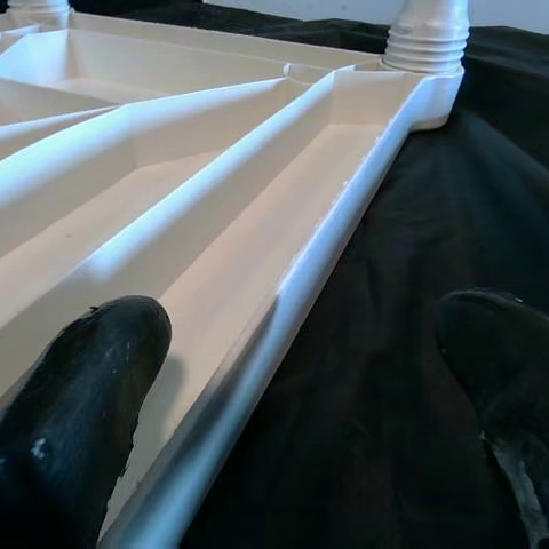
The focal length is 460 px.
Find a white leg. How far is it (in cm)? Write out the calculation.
Position in the image: (428, 34)
Opposite edges: (389, 37), (467, 37)
Span in the image = 467 − 389 = 78 px
Real span ≈ 4.5 cm
Depth = focal length × real span ÷ span in the image = 460 × 4.5 ÷ 78 = 26.5 cm
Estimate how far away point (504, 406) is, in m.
0.076
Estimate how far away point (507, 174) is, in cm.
24.5
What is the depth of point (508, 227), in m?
0.204
